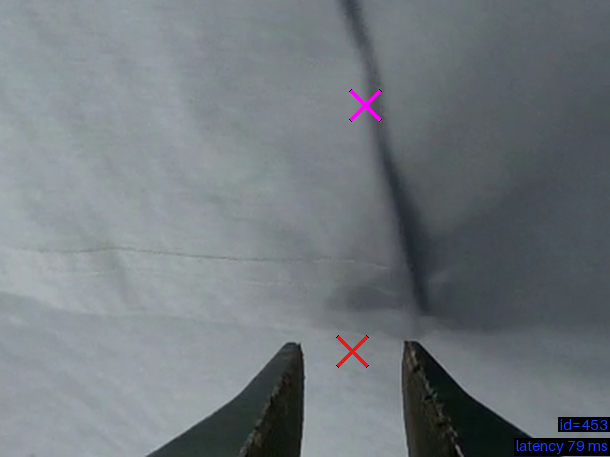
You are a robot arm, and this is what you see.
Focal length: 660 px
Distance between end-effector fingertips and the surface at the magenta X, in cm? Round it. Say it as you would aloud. five centimetres
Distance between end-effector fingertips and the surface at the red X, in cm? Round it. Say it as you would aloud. two centimetres
